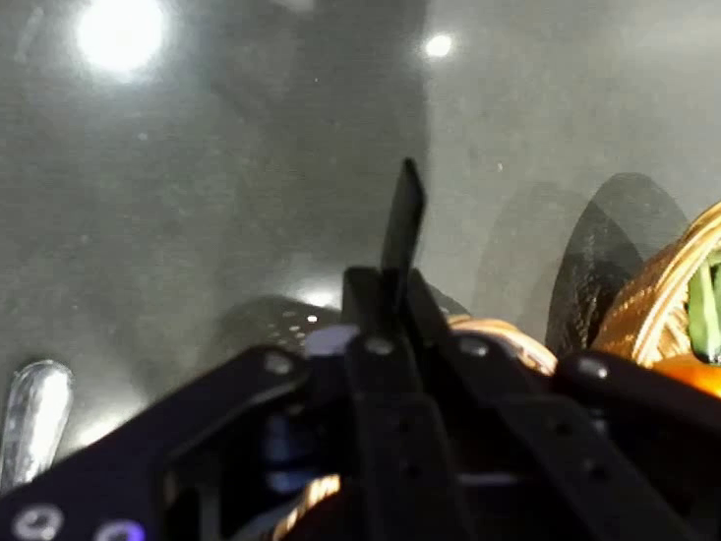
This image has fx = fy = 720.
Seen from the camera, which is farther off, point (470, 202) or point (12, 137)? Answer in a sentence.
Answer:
Of point (470, 202) and point (12, 137), the camera is farther from point (470, 202).
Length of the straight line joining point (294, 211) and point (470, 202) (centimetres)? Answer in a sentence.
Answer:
The distance separating point (294, 211) and point (470, 202) is roughly 9.9 centimetres.
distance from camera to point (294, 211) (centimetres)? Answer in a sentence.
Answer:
The depth of point (294, 211) is 28.3 centimetres.
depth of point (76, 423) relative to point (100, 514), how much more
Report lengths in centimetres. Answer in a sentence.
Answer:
The depth offset of point (76, 423) relative to point (100, 514) is 14.6 centimetres.
